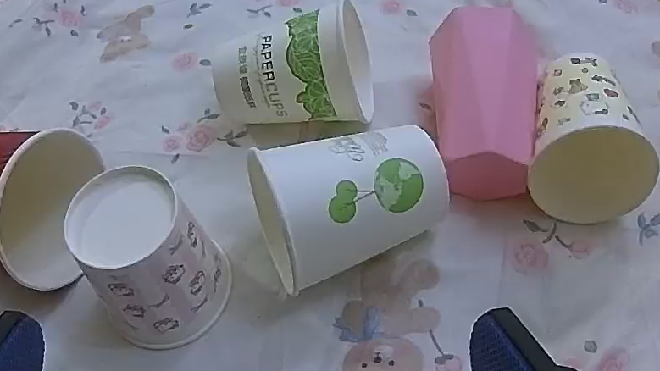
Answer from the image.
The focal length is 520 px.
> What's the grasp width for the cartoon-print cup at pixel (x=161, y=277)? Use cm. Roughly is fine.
5
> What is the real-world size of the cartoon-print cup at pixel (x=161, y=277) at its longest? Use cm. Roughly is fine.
9
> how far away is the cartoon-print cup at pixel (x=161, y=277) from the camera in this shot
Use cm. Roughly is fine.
21
